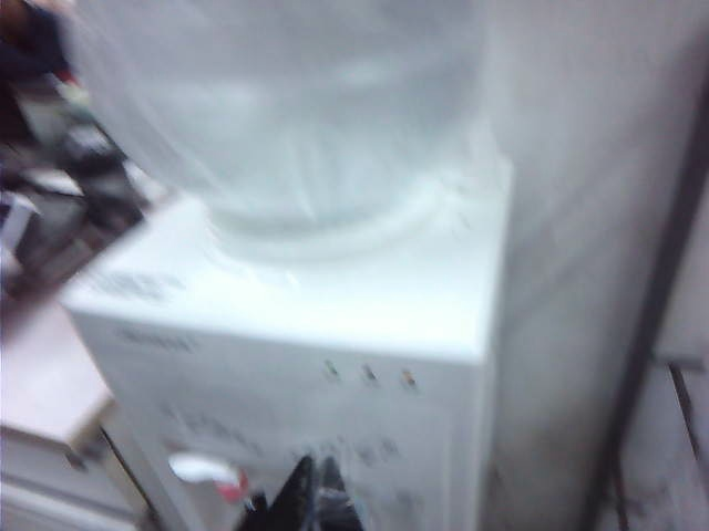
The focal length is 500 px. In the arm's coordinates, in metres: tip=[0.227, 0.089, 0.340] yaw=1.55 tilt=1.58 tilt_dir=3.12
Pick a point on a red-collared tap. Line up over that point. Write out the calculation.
Red-collared tap: pixel (212, 471)
Going straight down, the gripper lands: below the picture
Error right in the picture ≈ -0.158 m
Error up in the picture ≈ 0.202 m
Picture right, in the arm's axes = (cos(yaw), sin(yaw)) = (cos(1.55), sin(1.55)) = (0.021, 1.000)
Picture up, in the arm's axes = (-sin(yaw), cos(yaw)) = (-1.000, 0.021)
Move = error right × picture right + error up × picture up = -0.158 × (0.021, 1.000) + 0.202 × (-1.000, 0.021) = (-0.205, -0.154) m
Target = tip + move = (0.227, 0.089) + (-0.205, -0.154) = (0.022, -0.065) m
Distance to move = √((-0.205)² + (-0.154)²) = 0.256 m
Lined up to begin with (within 0.02 m)? 0.256 ≥ 0.02, so no
